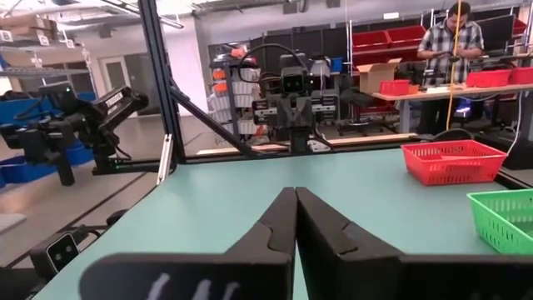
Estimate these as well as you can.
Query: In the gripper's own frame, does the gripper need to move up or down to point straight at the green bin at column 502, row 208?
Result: down
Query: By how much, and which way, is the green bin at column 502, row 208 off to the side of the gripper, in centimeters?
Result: 30.2 cm right
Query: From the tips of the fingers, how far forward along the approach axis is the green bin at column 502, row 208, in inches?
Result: about 8.4 in
